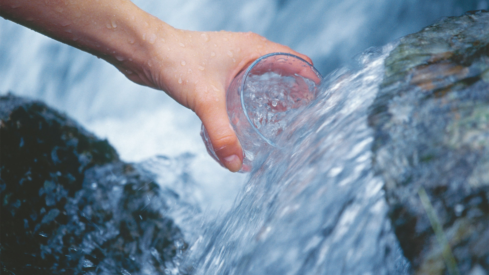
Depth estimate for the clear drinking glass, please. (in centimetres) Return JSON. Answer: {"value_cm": 28.5}
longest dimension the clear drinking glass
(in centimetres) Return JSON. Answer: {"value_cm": 9.8}
